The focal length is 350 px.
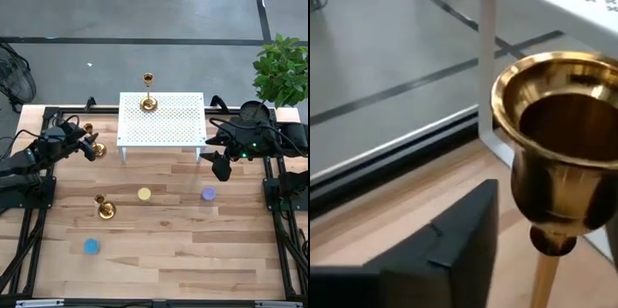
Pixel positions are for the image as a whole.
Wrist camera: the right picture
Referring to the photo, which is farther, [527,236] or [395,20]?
[395,20]

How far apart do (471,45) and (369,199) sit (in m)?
2.216

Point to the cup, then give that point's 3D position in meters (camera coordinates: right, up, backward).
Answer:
[587, 129], at (0.031, 0.006, -0.086)

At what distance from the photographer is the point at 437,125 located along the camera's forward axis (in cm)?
35.5

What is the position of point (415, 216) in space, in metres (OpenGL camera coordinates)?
(-0.038, -0.051, -0.303)

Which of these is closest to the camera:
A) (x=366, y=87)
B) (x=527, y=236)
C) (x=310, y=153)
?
(x=527, y=236)

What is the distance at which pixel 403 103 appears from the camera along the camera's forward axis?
1940 mm

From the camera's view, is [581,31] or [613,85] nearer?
[613,85]

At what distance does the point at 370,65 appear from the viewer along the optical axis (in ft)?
7.357

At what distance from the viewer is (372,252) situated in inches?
11.06

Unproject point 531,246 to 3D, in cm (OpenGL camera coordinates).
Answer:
(5.4, -7.3, -27.6)

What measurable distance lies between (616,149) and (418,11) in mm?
2978

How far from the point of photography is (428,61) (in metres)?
2.250

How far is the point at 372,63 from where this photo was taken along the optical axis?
2.263 m

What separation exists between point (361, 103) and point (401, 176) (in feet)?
5.611

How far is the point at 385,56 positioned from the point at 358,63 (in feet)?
0.550

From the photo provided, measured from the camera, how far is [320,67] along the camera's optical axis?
2.254 m

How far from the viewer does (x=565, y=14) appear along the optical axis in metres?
0.194
